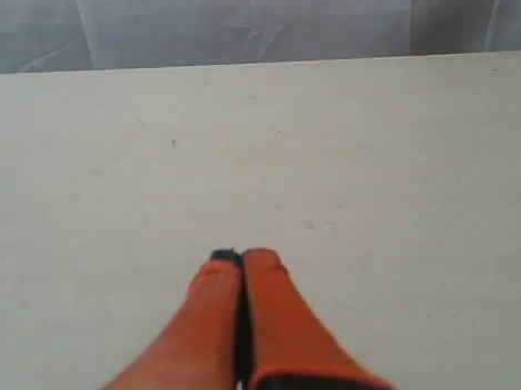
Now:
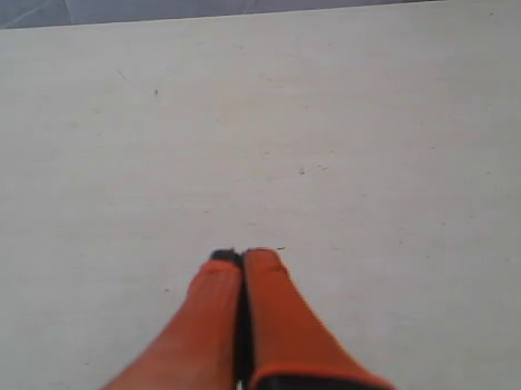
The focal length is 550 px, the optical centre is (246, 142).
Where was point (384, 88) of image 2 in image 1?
[390, 143]
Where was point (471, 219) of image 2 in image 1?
[471, 280]
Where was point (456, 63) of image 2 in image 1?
[460, 119]
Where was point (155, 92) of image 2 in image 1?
[173, 140]
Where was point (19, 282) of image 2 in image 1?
[43, 329]
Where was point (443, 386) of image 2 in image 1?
out of view
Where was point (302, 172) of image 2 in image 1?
[311, 226]
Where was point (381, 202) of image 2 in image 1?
[386, 260]
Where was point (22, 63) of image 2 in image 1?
[47, 107]
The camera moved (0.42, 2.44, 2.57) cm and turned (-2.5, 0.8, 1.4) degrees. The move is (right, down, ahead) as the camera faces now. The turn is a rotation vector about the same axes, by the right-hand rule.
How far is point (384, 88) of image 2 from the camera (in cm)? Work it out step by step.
Match in image 1: (390, 143)
Lens distortion: small
Corrected for the turn = (390, 143) rotated by (2.5, -0.8, -1.4) degrees = (382, 116)
Disparity in y = 116 - 88 = 28 px
Pixels from centre = 116 - 142 = -26 px
Depth = (focal length × move down - pixels from centre × move ahead) / disparity = (550 × 2.44 - (-26) × 2.57) / 28 = (1342 - (-66.82)) / 28 = 1408.82 / 28 = 50.3 cm
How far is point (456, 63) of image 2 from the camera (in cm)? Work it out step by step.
Match in image 1: (460, 119)
Lens distortion: small
Corrected for the turn = (460, 119) rotated by (2.5, -0.8, -1.4) degrees = (451, 90)
Disparity in y = 90 - 63 = 27 px
Pixels from centre = 90 - 142 = -52 px
Depth = (focal length × move down - pixels from centre × move ahead) / disparity = (550 × 2.44 - (-52) × 2.57) / 27 = (1342 - (-133.64)) / 27 = 1475.64 / 27 = 54.7 cm
